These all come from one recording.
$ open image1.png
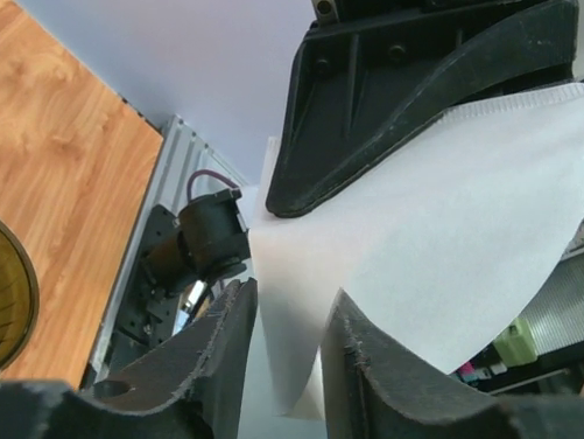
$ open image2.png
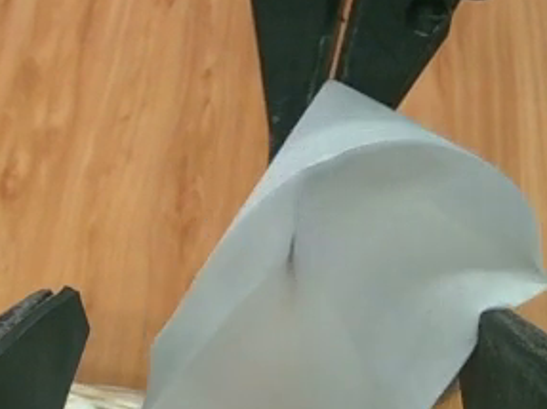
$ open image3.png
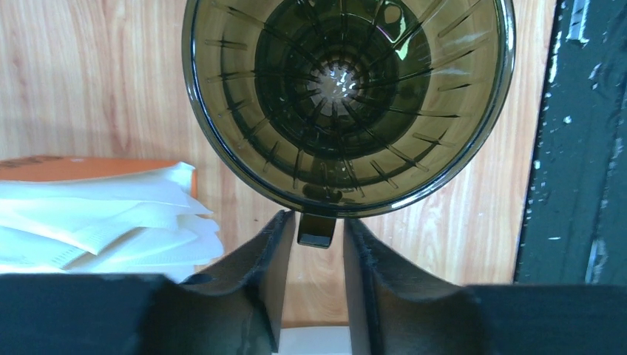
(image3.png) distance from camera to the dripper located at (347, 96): 20 cm
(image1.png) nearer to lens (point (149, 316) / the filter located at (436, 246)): the filter located at (436, 246)
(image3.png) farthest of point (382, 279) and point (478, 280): point (478, 280)
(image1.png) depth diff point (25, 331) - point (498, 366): -391 cm
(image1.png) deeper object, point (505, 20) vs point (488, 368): point (488, 368)
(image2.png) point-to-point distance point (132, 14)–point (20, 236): 24 cm
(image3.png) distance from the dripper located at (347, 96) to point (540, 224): 22 cm
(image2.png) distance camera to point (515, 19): 65 cm
